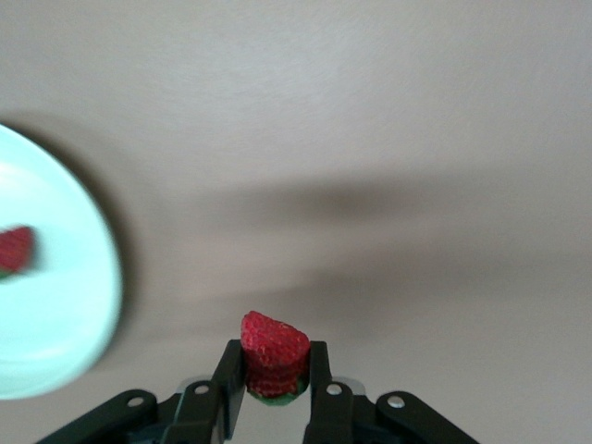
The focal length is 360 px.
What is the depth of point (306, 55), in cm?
21.8
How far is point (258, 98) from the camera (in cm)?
22.5
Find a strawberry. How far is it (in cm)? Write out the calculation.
Position in the image: (273, 355)
Endpoints: (271, 402), (276, 320)
Apparent size = √((276 - 271)² + (402 - 320)²) = 82 px
Real size ≈ 3.1 cm
Depth = focal length × real size / apparent size = 360 × 3.1 / 82 = 13.6 cm
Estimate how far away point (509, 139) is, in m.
0.225
